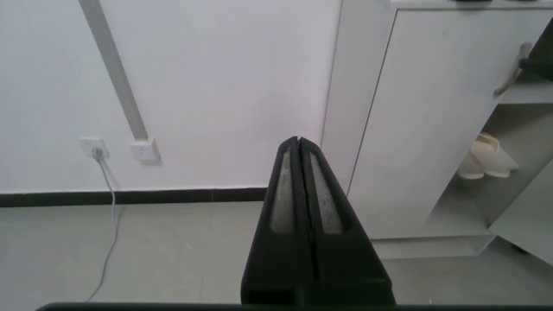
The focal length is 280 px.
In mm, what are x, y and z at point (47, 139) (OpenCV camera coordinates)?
(-745, -63, 913)

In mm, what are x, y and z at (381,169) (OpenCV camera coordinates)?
(257, 27, 667)

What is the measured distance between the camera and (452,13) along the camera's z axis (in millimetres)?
441

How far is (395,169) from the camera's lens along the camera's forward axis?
672 millimetres

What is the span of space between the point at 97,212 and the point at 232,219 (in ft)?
1.739

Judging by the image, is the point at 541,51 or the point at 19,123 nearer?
the point at 541,51

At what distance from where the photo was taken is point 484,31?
0.465m

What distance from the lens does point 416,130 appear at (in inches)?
23.36

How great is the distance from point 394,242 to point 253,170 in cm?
57.6

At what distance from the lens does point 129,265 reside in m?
0.957

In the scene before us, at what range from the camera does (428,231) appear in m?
0.907

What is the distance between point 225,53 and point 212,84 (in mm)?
101

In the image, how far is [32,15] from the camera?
687 millimetres

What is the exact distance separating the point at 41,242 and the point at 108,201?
0.253 meters

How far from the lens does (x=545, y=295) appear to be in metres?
0.926

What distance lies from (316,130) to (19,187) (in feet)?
3.678

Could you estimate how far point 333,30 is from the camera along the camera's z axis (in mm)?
745

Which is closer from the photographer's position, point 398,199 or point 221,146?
point 398,199

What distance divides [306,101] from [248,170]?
345mm

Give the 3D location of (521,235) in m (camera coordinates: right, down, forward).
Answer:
(0.756, 0.235, 0.838)

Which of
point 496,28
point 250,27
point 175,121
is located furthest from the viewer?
point 175,121

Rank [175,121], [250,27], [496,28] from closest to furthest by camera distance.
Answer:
[496,28]
[250,27]
[175,121]

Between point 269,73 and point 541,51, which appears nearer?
point 541,51
